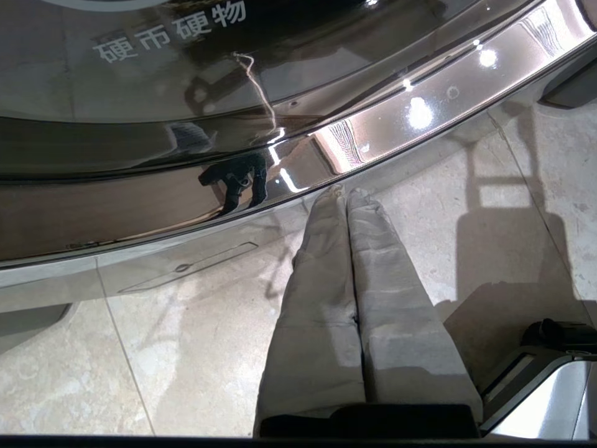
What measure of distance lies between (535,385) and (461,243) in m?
0.30

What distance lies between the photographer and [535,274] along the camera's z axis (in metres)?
0.62

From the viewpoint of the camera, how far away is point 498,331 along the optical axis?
610 mm

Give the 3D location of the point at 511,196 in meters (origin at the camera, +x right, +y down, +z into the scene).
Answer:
(0.336, -0.043, 0.635)

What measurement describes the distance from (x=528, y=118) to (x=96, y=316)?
74.9 centimetres

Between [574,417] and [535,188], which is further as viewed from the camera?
[535,188]

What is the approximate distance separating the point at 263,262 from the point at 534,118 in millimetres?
494

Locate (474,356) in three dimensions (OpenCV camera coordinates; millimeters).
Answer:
(266, 200, 607)

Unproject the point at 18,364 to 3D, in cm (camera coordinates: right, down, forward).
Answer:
(-42.3, 21.4, 62.2)

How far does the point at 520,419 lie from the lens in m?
0.35

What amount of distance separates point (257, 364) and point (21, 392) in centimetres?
35.7

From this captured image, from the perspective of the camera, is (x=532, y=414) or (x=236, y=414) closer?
(x=532, y=414)

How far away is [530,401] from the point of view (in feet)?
1.16

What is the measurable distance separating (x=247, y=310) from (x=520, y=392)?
15.02 inches

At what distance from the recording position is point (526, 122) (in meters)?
0.65

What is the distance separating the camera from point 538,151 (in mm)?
643

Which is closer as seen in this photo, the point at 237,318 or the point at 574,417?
the point at 574,417

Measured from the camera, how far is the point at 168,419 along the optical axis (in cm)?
60.3

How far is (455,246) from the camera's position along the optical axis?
628 mm

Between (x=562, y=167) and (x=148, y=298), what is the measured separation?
0.68 m

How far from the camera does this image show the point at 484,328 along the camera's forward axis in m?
0.61
